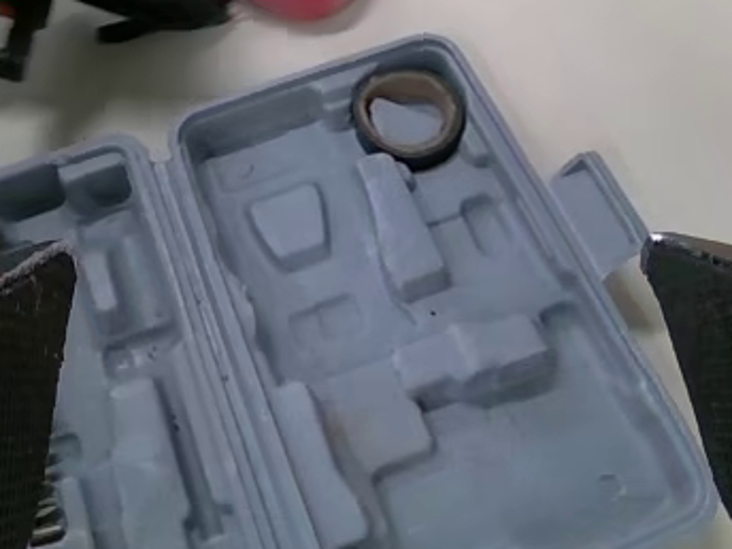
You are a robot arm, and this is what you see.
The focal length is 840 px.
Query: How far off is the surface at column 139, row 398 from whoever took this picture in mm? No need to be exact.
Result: About 271 mm.
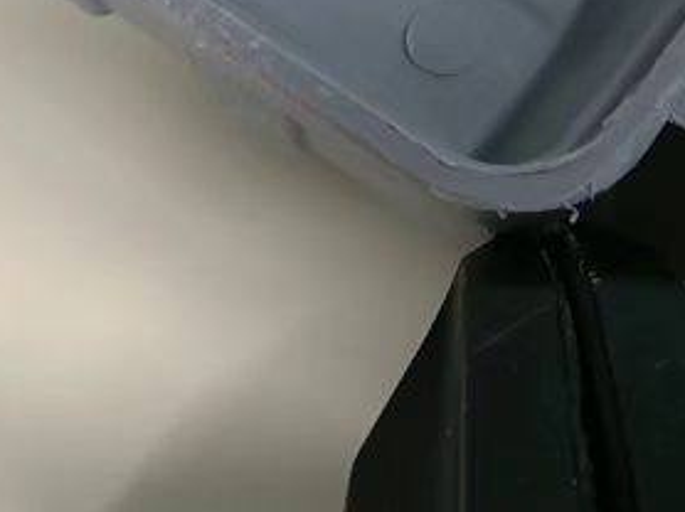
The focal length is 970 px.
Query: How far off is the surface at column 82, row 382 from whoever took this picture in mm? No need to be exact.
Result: About 106 mm.
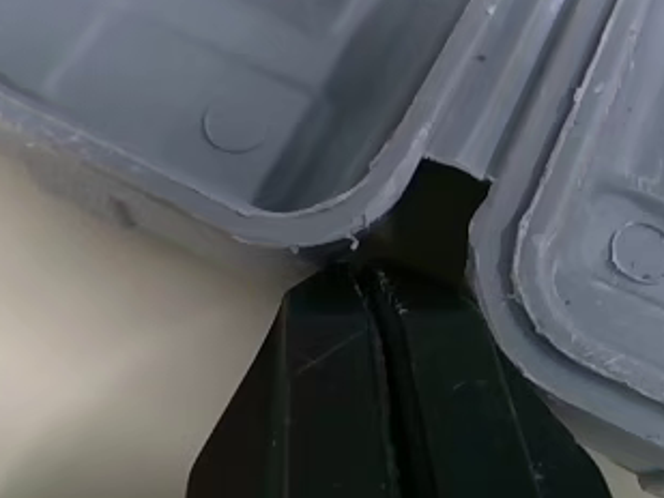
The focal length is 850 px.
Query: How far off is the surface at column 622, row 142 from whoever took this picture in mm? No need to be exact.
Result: About 101 mm.
